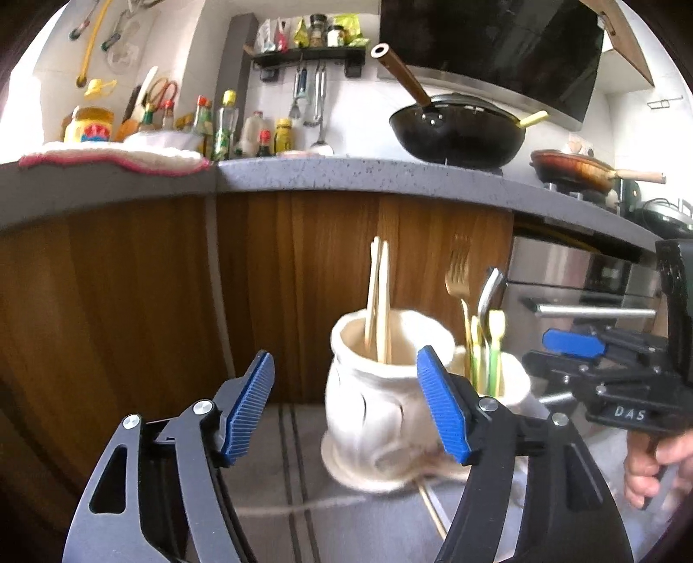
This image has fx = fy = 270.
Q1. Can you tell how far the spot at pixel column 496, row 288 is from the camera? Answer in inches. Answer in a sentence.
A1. The spot at pixel column 496, row 288 has a depth from the camera of 8.7 inches.

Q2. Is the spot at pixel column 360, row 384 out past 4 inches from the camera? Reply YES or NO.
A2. YES

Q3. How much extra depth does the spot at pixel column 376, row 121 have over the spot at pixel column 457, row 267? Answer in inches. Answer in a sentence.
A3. Along the optical axis, the spot at pixel column 376, row 121 lies beyond the spot at pixel column 457, row 267 by 21.8 inches.

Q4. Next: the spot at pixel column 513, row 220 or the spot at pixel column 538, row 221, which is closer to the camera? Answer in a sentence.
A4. Between the spot at pixel column 513, row 220 and the spot at pixel column 538, row 221, the one more in the foreground is the spot at pixel column 513, row 220.

